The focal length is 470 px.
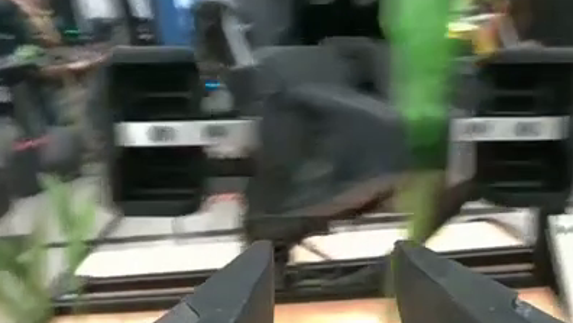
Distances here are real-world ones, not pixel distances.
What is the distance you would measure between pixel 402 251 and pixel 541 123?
12.6 centimetres

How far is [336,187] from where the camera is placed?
0.486 feet

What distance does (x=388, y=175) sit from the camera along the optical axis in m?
0.124

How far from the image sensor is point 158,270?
0.811 metres

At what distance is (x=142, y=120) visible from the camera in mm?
181

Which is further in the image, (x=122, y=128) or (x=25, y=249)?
(x=25, y=249)

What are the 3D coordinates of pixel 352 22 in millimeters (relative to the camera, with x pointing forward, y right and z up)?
(207, 29, 60)

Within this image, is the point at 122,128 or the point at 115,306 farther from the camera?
the point at 115,306

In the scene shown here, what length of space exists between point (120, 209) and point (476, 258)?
62.9cm

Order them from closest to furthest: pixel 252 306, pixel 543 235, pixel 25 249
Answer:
pixel 252 306 → pixel 25 249 → pixel 543 235

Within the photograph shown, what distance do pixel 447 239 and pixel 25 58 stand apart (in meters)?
4.187

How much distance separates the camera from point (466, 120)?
0.190m

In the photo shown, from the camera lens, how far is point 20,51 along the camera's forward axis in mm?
3975

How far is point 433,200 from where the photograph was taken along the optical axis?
0.150 meters

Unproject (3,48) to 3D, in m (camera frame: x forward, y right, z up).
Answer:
(3.895, -2.320, 0.923)

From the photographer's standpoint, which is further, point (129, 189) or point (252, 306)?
point (129, 189)

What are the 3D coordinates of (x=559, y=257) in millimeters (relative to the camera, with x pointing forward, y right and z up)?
(572, 340, -119)

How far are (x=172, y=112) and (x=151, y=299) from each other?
0.623 meters

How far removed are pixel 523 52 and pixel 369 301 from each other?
537mm

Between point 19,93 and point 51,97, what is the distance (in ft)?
0.944

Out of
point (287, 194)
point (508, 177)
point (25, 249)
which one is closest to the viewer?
point (287, 194)

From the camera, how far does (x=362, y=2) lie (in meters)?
0.204

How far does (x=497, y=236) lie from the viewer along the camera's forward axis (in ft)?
2.427
